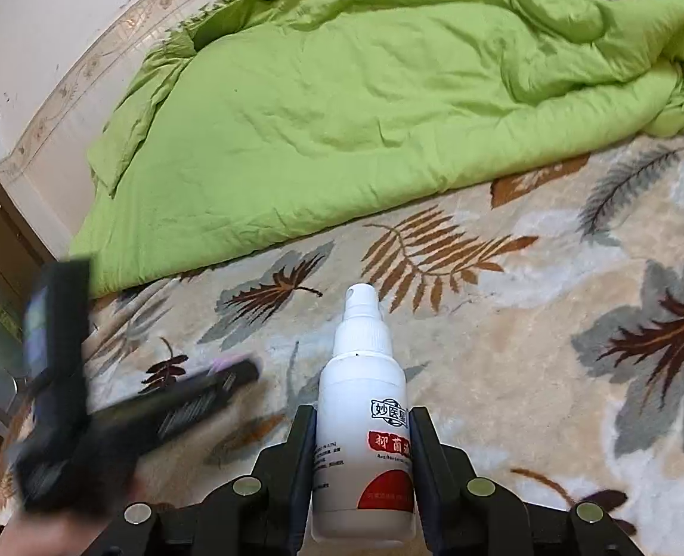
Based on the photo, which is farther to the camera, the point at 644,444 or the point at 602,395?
the point at 602,395

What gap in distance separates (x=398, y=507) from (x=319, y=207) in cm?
36.8

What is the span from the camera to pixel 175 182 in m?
0.500

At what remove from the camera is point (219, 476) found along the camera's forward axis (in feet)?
0.736

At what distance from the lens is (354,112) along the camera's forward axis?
17.35 inches

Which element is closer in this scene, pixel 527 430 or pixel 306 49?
pixel 527 430

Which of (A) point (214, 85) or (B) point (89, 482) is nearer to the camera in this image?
(B) point (89, 482)

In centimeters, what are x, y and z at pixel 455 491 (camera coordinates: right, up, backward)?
(2.5, -4.7, -6.9)

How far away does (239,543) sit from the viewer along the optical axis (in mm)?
55

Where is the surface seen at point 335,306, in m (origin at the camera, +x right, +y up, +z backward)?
(-0.006, -0.025, -0.318)

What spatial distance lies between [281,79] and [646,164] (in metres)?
0.490

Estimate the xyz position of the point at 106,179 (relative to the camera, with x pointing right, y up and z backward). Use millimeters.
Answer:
(-429, 192, -554)

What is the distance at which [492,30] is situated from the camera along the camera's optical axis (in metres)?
0.393

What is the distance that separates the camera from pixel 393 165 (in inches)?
15.52

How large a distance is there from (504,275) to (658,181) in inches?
8.43

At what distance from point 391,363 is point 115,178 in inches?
24.67

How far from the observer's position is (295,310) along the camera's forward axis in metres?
0.340

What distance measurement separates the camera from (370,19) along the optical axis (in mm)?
467

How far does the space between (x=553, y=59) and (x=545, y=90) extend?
0.154 feet

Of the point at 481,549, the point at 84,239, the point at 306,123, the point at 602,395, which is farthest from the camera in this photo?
the point at 84,239

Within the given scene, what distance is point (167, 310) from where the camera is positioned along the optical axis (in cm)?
45.8

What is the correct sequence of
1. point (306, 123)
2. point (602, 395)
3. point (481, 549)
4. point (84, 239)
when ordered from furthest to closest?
point (84, 239) > point (306, 123) > point (602, 395) > point (481, 549)

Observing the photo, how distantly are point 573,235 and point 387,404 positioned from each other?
0.245 meters
